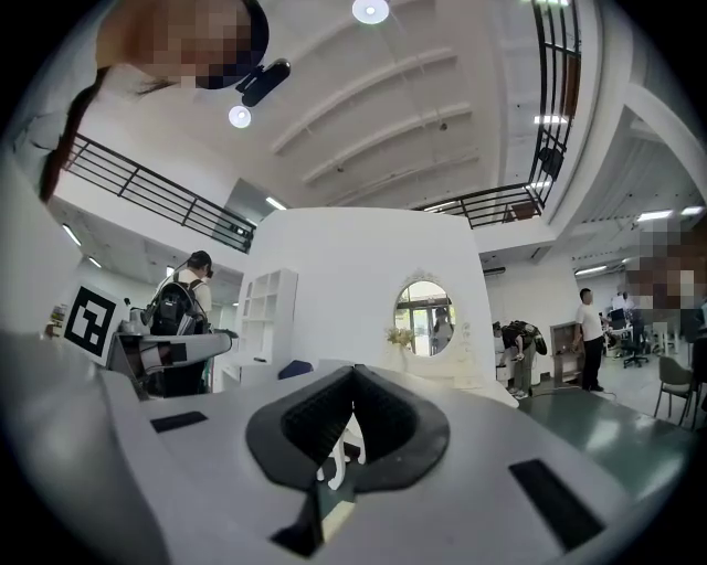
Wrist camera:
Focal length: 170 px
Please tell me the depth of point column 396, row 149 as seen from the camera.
The camera is 383.3 cm from point column 396, row 149.
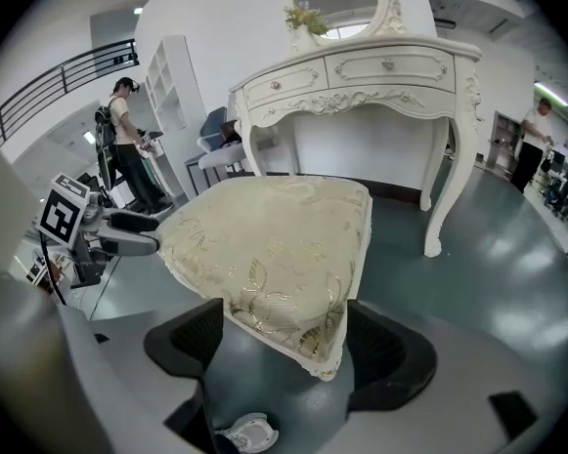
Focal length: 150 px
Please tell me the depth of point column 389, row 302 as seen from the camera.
The camera is 43.1 cm from point column 389, row 302.
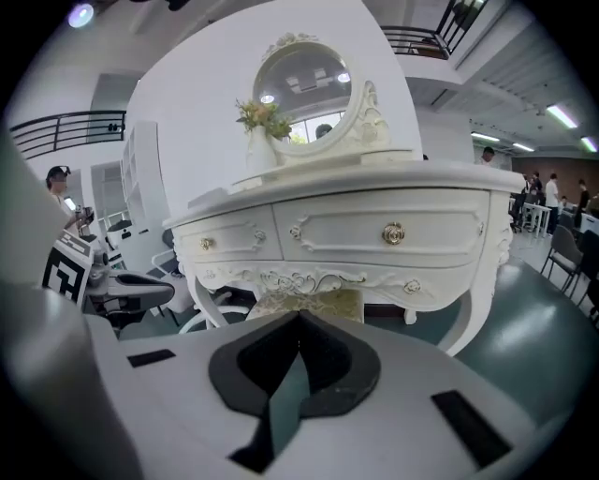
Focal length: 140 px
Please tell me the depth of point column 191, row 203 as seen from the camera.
The camera is 90.6 cm from point column 191, row 203.
